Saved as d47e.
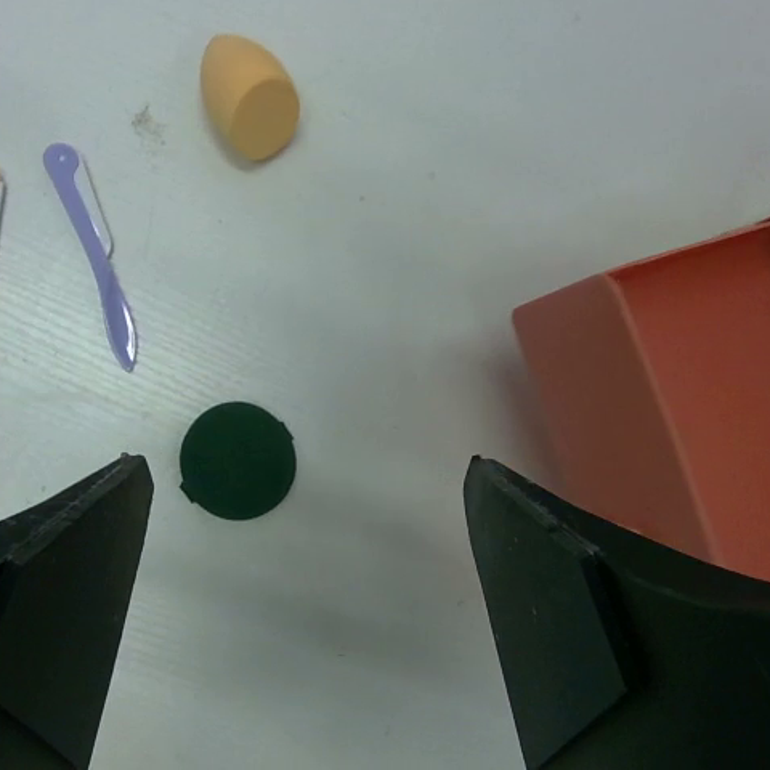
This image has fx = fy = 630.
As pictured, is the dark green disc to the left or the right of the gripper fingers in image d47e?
Left
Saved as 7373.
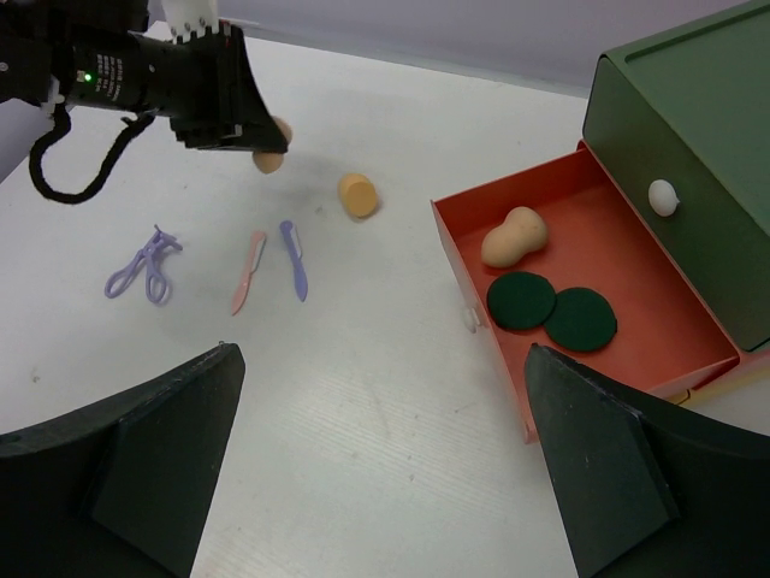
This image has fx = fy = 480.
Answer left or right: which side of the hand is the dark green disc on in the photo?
Right
